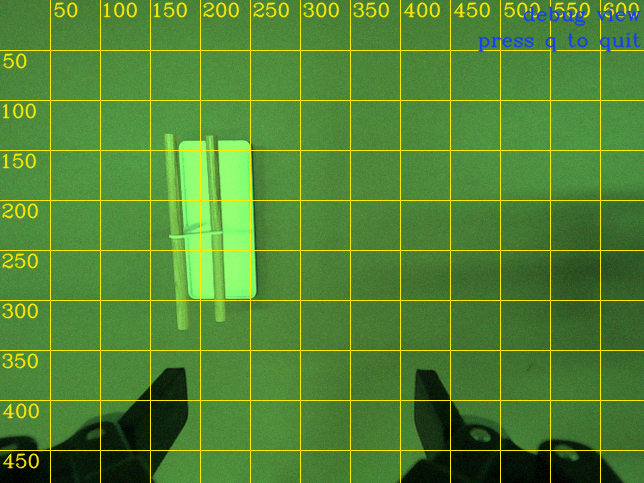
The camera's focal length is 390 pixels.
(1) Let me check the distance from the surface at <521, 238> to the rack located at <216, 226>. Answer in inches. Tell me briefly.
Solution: Approximately 18 inches.
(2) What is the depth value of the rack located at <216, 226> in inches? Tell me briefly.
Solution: Maybe 20 inches.
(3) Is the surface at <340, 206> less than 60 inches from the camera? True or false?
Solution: true
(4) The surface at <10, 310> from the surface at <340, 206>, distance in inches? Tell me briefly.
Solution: About 22 inches.
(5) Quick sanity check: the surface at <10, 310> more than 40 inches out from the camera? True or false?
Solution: false
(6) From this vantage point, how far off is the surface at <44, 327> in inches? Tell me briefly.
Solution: It's about 25 inches away.
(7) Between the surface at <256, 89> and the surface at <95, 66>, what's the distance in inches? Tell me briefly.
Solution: Straight line: 9 inches.
